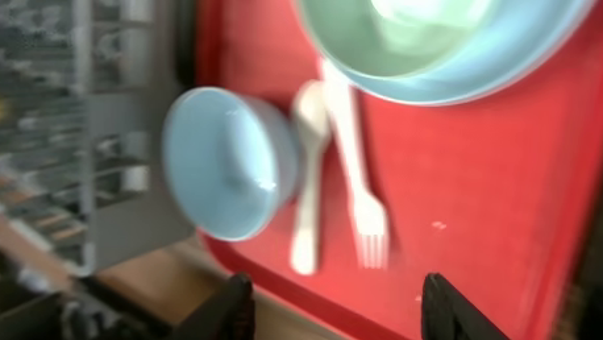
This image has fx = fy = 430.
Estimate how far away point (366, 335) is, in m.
0.32
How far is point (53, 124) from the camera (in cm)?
48.4
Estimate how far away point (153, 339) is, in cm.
46.1
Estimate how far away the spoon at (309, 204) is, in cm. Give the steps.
True size ≈ 15.5 cm
Edge pixels: (309, 274), (311, 81)
Size in pixels = √((311 - 309)² + (274 - 81)²) = 193 px
Distance from the camera = focal length · true size / size in pixels = 430 · 15.5 / 193 = 34.5 cm
